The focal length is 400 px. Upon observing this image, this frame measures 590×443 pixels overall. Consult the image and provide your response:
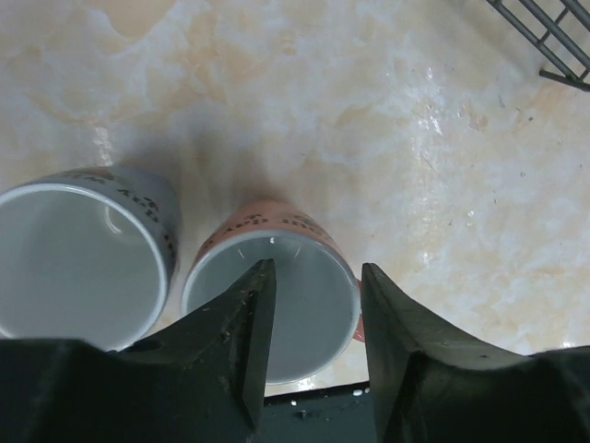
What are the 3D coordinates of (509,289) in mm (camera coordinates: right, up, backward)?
(144, -46, -259)

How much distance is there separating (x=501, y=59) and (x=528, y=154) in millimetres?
59

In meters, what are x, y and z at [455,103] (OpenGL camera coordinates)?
(0.091, 0.067, -0.221)

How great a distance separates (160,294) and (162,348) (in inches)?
3.20

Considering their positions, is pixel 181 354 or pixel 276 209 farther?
pixel 276 209

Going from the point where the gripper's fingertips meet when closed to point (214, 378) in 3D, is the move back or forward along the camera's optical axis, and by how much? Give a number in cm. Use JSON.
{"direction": "back", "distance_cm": 8.4}

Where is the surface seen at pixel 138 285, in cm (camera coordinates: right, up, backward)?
(-7.1, -2.9, -18.6)

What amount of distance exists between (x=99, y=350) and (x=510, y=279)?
27.4cm

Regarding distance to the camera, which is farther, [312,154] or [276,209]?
[312,154]

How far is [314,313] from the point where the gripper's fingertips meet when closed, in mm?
39

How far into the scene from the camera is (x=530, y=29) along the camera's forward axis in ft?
0.688

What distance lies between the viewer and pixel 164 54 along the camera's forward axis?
0.673 ft

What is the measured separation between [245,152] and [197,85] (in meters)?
0.042

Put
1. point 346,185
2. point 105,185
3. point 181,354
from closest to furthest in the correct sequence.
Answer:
1. point 181,354
2. point 105,185
3. point 346,185

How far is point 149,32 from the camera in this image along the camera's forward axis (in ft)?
0.662

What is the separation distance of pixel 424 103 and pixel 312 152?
69 millimetres

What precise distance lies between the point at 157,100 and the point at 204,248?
0.321 feet

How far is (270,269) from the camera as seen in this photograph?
0.445 ft

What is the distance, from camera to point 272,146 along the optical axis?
222 mm

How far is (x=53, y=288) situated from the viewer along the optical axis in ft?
0.563

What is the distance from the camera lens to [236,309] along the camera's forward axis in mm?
96

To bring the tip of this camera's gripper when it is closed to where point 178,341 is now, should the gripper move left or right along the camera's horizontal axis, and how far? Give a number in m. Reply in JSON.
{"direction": "left", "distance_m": 0.030}

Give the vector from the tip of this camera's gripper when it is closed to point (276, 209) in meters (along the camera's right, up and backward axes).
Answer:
(-0.016, 0.025, -0.036)

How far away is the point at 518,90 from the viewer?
8.68 inches

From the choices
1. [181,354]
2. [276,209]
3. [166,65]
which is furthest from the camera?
[166,65]

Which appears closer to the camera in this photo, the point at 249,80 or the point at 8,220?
the point at 8,220

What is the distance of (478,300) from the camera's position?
0.855 ft
